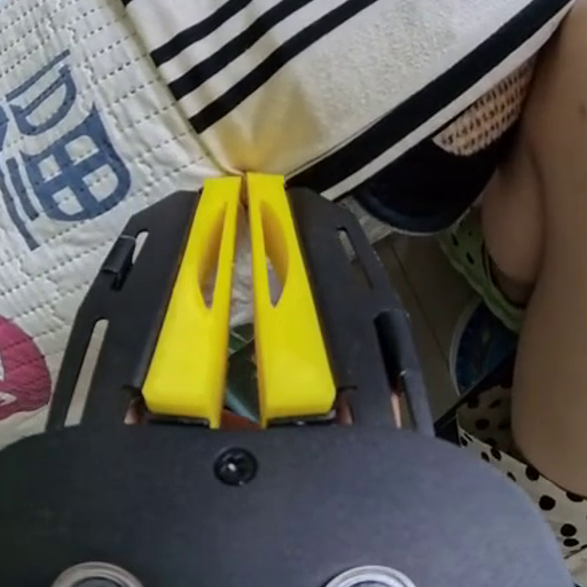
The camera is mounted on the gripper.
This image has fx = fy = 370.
From where the camera stands, is the spot at column 536, row 433 or the spot at column 276, row 137 closer? Answer in JSON. Answer: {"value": "spot at column 276, row 137"}
Let me know whether the spot at column 185, row 183 is farther from the camera than 10 cm. Answer in JSON. Answer: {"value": true}
Say the depth of the spot at column 138, row 106. I need it in centimeters. Answer in JSON. Answer: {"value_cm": 15.2}
